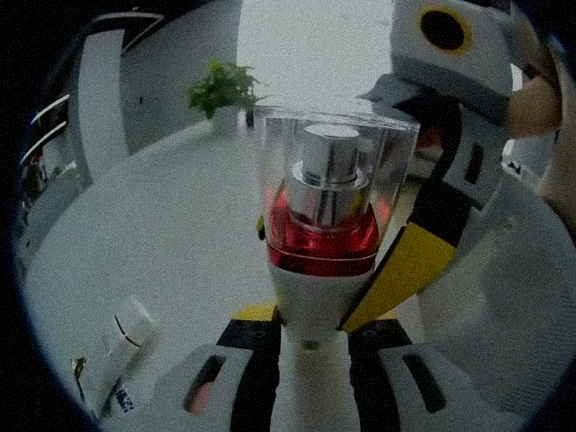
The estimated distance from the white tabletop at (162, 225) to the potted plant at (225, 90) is 65.8 centimetres.
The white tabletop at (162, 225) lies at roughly 24.7 centimetres from the camera.
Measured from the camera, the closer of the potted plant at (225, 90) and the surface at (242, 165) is the surface at (242, 165).
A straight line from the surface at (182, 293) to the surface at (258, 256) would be 9.9 centimetres long.
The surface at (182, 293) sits 16.4 centimetres from the camera.
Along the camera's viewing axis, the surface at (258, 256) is 21.4 centimetres out.
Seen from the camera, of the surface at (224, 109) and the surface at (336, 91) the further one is the surface at (336, 91).
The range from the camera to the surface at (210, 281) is 18.2 centimetres.
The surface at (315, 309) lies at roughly 7.0 centimetres from the camera.
